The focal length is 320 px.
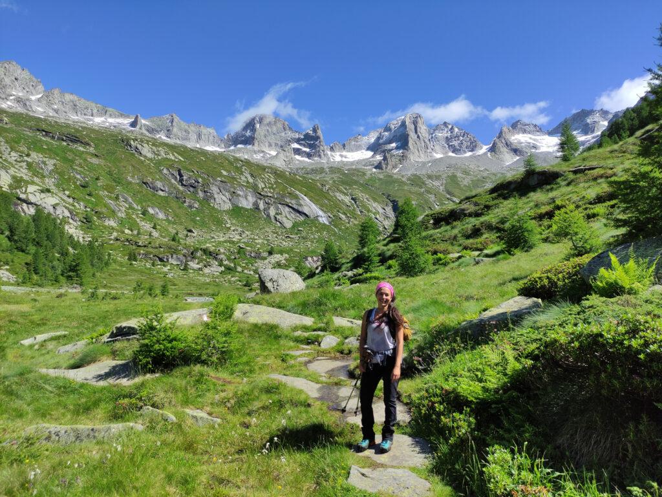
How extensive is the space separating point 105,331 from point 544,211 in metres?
38.5

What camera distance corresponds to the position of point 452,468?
4.59m

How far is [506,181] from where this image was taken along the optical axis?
2021 inches

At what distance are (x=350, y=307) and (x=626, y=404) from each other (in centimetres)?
1574

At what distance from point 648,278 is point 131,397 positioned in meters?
12.2

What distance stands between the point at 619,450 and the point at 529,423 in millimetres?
1090

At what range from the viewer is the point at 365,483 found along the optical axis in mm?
4219

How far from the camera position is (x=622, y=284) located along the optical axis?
6.84 metres

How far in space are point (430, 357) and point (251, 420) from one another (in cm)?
517

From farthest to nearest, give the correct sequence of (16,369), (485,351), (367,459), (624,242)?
(624,242)
(16,369)
(485,351)
(367,459)

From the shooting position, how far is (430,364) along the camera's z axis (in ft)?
28.9

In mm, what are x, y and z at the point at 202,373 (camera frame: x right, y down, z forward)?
(-3668, 3566, 9094)

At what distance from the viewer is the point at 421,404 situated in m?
6.33

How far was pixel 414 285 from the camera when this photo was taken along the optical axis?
71.6 ft

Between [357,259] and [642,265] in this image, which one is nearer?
[642,265]

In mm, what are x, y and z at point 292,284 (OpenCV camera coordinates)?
(-3676, 3460, 30406)

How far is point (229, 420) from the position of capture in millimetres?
6707

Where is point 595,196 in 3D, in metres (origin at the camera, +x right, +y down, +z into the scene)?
(24.93, -4.94, 30.03)

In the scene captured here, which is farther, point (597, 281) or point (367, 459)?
point (597, 281)

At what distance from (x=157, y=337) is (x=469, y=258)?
25.6 metres

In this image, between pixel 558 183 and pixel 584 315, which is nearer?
pixel 584 315

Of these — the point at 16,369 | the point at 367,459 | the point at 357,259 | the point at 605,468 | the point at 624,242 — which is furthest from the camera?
the point at 357,259

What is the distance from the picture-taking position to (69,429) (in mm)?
5297
